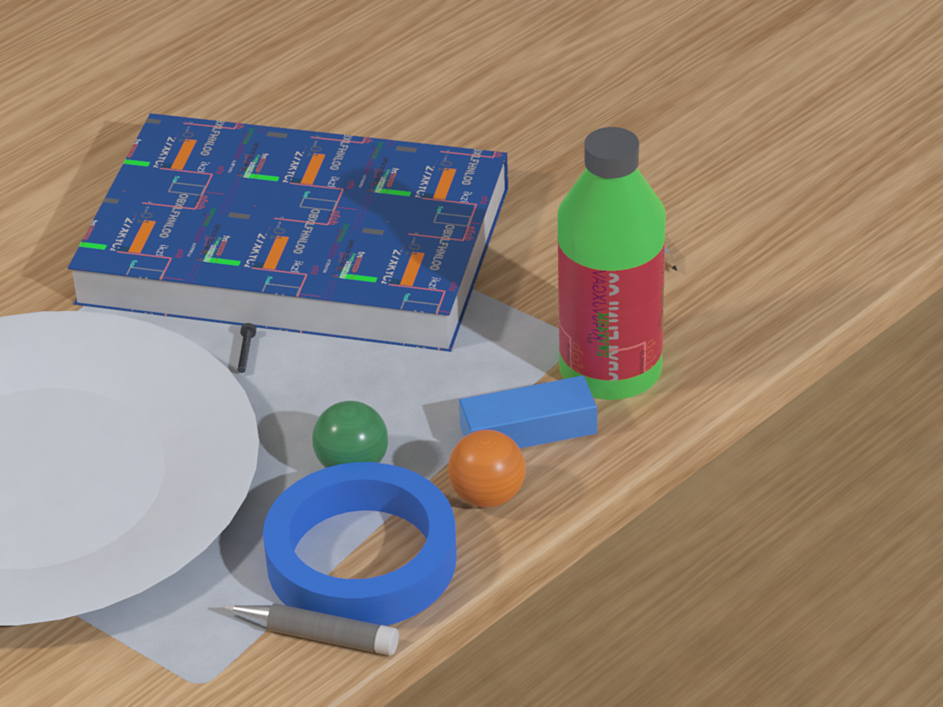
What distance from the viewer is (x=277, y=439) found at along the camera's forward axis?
151.0 cm

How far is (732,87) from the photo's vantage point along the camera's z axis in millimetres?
1757

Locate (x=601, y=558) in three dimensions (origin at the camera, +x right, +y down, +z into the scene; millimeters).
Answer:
(134, 212, 2716)

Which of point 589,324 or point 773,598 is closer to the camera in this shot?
point 589,324

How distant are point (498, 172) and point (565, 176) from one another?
0.061m

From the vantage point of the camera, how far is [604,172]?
143.8cm

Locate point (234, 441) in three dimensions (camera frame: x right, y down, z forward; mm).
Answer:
(-134, 50, 1488)

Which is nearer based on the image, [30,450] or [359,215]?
[30,450]

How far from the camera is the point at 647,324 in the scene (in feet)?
4.918

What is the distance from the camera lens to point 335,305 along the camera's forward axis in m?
1.561

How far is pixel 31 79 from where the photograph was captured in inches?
70.43

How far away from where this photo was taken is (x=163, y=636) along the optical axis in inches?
54.99

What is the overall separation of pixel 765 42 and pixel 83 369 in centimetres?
54.1

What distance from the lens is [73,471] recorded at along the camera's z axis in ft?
4.886

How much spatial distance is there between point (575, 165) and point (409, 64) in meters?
0.161

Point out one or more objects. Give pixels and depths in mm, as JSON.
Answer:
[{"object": "bolt", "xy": [247, 335], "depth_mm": 1569}, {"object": "ball", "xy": [486, 468], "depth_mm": 1434}]

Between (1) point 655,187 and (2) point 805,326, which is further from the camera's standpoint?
(1) point 655,187

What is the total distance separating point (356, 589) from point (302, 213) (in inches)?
12.55
